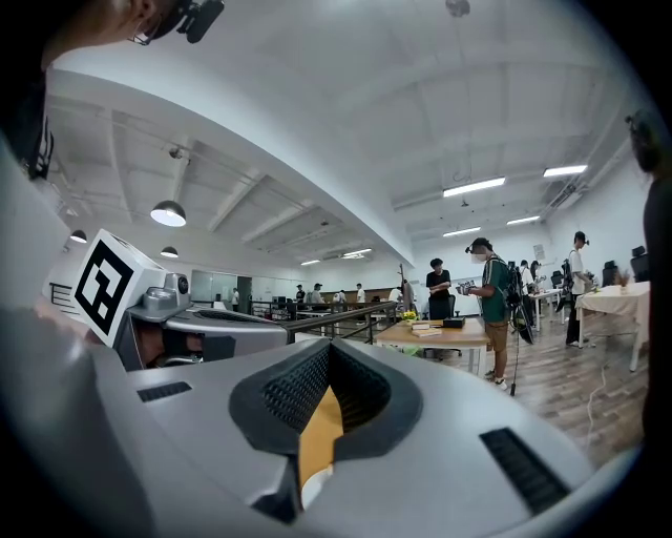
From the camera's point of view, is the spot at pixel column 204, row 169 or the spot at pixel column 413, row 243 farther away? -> The spot at pixel column 413, row 243.
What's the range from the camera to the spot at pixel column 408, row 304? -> Approx. 2.60 m.
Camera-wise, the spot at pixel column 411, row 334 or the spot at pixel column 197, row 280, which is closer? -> The spot at pixel column 411, row 334.
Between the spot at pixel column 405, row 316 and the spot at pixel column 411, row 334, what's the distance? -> Approx. 0.48 m.
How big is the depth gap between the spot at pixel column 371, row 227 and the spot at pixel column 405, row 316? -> Approx. 0.52 m.
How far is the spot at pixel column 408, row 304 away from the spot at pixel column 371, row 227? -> Approx. 1.48 m.
